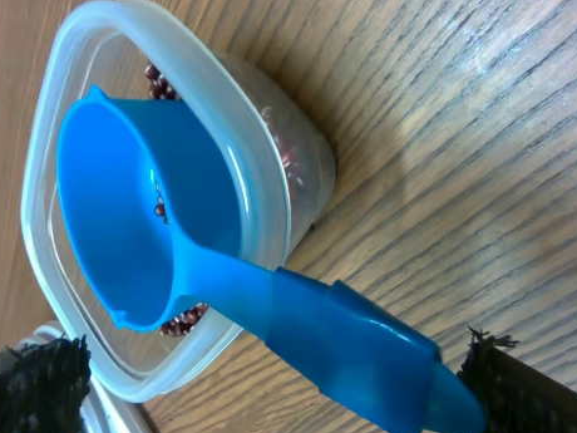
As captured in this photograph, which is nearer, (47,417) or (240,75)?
(47,417)

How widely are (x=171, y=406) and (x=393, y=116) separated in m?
0.271

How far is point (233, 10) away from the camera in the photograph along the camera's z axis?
0.598 feet

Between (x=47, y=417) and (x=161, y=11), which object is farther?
(x=161, y=11)

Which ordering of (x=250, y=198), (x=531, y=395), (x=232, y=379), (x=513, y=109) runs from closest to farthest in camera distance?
1. (x=531, y=395)
2. (x=250, y=198)
3. (x=513, y=109)
4. (x=232, y=379)

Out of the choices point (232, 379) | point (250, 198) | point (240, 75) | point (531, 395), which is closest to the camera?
point (531, 395)

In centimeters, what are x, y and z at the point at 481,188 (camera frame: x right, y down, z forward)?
(6.6, -1.0, 14.1)

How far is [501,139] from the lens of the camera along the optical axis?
134 mm

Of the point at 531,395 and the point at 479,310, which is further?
the point at 479,310

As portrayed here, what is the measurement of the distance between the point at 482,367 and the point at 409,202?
7.9 cm

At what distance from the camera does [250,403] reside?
0.249 metres

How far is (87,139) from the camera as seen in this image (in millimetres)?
160

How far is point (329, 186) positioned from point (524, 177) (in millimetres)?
69

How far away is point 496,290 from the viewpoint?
5.79 inches

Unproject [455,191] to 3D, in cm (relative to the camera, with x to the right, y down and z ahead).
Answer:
(6.0, -0.9, 14.7)

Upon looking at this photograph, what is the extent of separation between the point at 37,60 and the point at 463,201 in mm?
313

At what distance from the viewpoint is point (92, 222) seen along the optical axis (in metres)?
0.176

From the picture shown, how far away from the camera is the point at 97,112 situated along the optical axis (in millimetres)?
145

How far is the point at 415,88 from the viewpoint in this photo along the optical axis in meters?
0.145

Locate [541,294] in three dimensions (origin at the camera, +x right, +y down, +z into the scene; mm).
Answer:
(86, 26, 139)

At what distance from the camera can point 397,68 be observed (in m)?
0.147

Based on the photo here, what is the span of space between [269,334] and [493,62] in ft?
0.358
